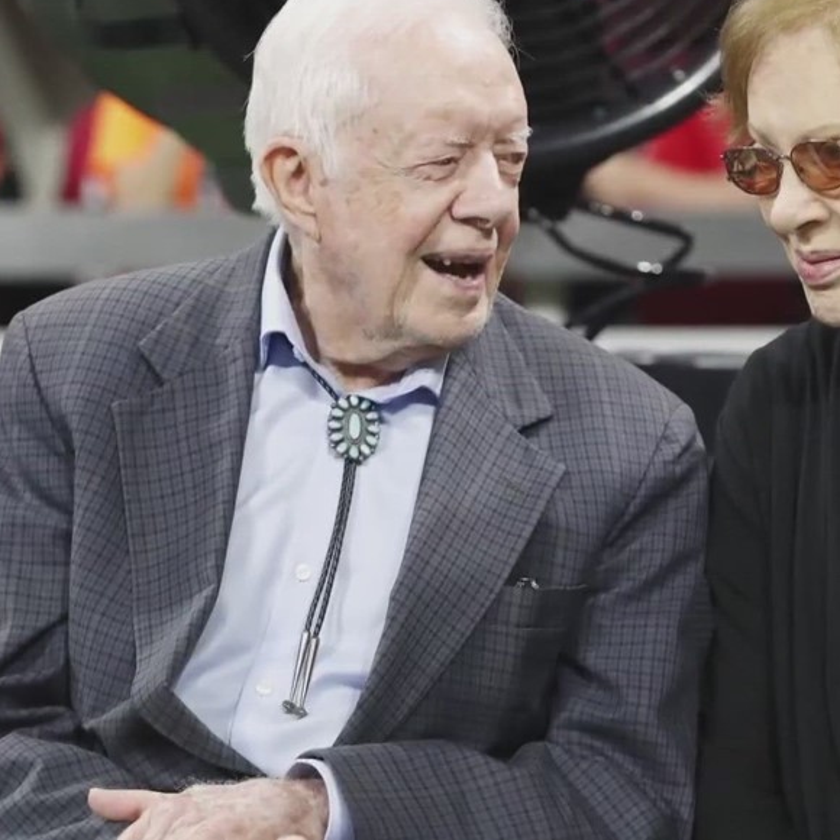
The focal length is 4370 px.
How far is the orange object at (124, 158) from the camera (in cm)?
1010.9
